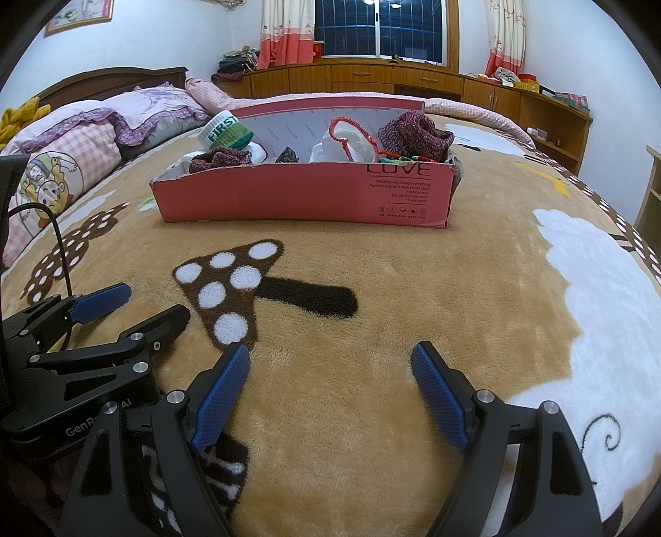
Distance of the point at (510, 282) from the lens? A rough figure will do. Reply in plain English.
Answer:
13 cm or so.
Work out how far the point at (288, 235) is from the camera's viewpoint. A rough figure will do. Reply in plain English.
Answer:
Estimated at 18 cm.
Please tell me the depth of the point at (184, 256) as seen from the camera. A rough figure will do. Reply in plain English.
Answer:
The depth is 18 cm.
Assess if the point at (352, 379) is at a larger distance from the camera than the point at (420, 90). Write 1 for yes and 0 for no.
Answer:
0
Work out how far the point at (477, 263) is from the camera's viewpoint. A rough figure will do. Reply in plain English.
Answer:
I'd estimate 15 cm.
